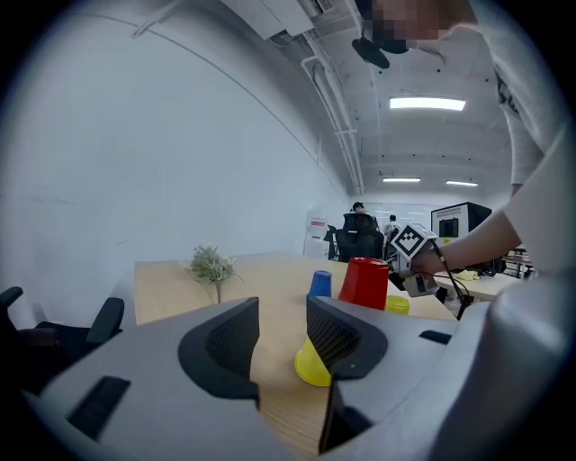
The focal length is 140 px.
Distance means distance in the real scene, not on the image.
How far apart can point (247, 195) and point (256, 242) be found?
0.395 meters

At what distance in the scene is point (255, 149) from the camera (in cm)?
103.4

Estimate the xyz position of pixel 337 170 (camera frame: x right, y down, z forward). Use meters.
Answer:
(1.457, -1.664, 3.476)

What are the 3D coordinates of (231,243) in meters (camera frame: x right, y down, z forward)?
(-0.380, 0.095, 0.915)

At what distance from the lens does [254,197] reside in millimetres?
1072

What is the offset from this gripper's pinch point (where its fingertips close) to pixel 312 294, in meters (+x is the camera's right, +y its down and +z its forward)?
(0.065, 0.121, 0.231)

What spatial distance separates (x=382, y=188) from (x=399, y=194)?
706mm

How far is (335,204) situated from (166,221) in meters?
3.364

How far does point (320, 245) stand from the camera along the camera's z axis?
5.911 feet

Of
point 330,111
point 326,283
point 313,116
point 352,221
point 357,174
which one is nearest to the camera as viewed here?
point 326,283

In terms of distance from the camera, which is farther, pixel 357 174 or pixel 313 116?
pixel 357 174

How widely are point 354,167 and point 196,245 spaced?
3785 mm

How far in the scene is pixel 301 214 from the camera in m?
1.803

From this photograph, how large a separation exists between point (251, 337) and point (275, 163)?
1403 millimetres

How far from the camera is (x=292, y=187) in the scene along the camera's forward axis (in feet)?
5.139

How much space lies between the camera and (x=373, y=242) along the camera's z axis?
3.435ft

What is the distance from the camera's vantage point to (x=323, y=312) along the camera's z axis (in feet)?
0.304

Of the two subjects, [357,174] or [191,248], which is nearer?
[191,248]

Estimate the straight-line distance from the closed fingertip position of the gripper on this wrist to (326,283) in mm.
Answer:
264

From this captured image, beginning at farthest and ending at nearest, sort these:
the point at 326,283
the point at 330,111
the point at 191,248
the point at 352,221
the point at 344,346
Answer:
the point at 330,111 > the point at 352,221 > the point at 191,248 > the point at 326,283 > the point at 344,346

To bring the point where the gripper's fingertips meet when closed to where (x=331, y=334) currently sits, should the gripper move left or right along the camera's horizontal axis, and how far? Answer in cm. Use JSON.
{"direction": "right", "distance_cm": 2.4}

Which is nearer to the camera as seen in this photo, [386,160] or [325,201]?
[325,201]

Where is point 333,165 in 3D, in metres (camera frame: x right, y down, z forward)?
(1.188, -1.620, 3.092)

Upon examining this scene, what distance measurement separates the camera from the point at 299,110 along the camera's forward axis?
5.321 ft

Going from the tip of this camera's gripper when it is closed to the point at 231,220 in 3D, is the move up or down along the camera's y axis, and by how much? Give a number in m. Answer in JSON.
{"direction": "up", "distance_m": 0.123}

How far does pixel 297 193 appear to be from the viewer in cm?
166.4

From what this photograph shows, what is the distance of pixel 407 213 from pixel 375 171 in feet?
6.556
